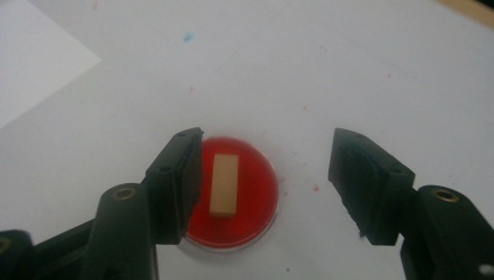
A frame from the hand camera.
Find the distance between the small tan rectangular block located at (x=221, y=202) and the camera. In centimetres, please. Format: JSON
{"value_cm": 14.5}
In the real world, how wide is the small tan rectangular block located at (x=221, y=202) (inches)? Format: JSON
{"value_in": 0.6}
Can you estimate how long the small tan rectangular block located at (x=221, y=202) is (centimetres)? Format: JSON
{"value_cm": 3.7}
